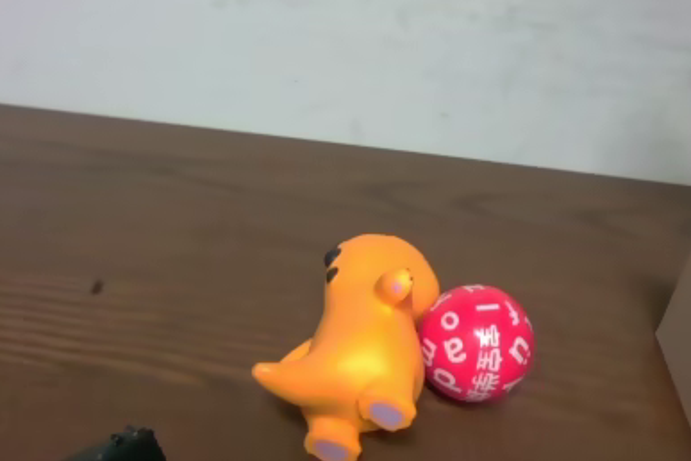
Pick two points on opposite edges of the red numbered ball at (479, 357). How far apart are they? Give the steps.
True size ≈ 5.9 cm
Endpoints: (467, 286), (487, 398)
Size in the image = √((487 - 467)² + (398 - 286)²) = 114 px
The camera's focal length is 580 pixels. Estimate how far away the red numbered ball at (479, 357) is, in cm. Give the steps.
Depth = focal length × true size / size in the image = 580 × 5.9 / 114 = 30.0 cm
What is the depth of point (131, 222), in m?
0.441
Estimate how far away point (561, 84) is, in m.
0.570
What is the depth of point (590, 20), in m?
0.536
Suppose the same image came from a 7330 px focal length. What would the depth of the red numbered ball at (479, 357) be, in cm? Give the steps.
Depth = focal length × true size / size in the image = 7330 × 5.9 / 114 = 379.4 cm
